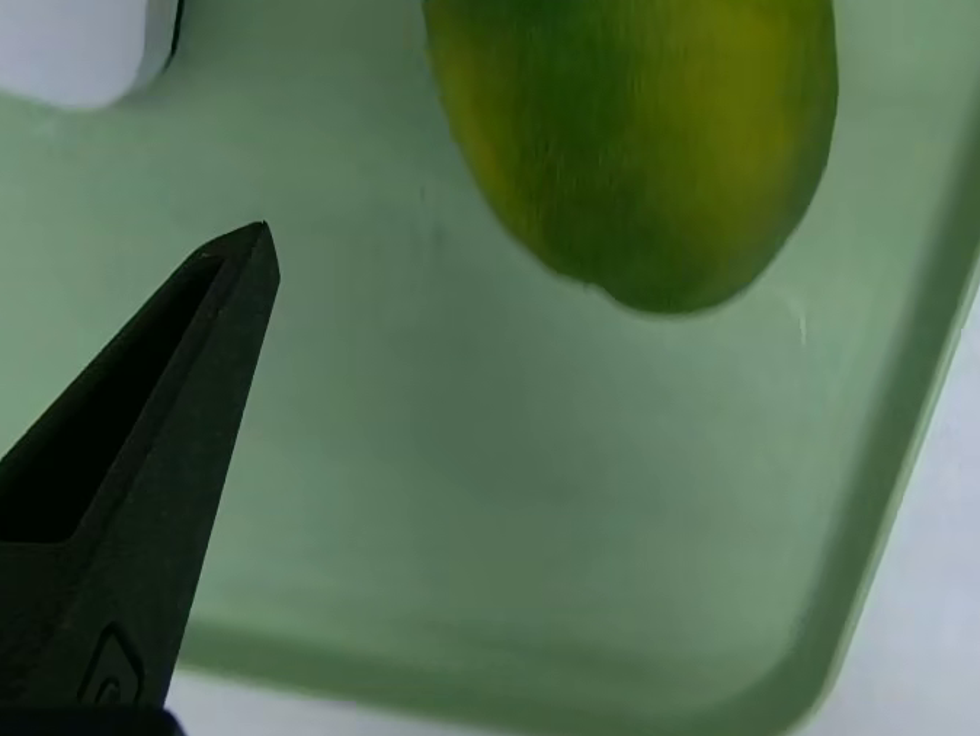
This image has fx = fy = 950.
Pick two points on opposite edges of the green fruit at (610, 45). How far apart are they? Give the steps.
True size ≈ 6.3 cm
Edges: (426, 56), (835, 33)
Size in pixels = √((835 − 426)² + (56 − 33)²) = 410 px
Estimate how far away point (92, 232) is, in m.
0.204
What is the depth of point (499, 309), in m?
0.207
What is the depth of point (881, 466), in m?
0.214
